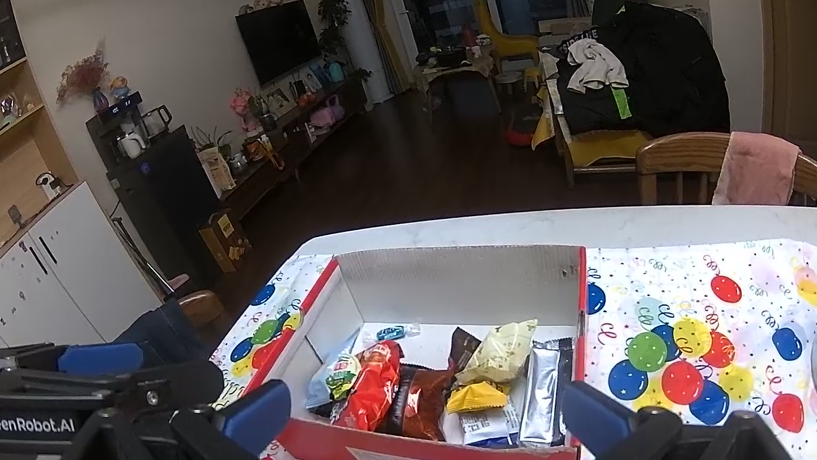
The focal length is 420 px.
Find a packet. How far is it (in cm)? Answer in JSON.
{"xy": [367, 405], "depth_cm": 34.4}
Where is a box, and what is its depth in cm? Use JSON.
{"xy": [222, 233], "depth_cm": 227.4}
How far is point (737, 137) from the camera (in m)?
0.619
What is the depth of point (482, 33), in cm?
398.5
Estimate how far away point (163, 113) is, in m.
2.021
